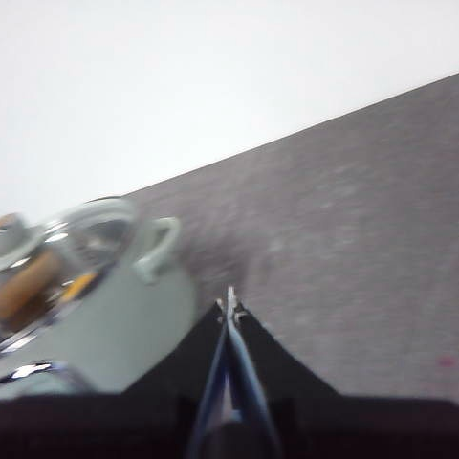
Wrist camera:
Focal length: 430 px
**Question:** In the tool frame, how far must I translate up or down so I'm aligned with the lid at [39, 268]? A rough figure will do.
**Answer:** 6 in down.

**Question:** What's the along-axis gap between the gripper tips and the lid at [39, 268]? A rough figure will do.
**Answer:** 14 in.

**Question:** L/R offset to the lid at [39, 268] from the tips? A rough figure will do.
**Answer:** 9 in left.

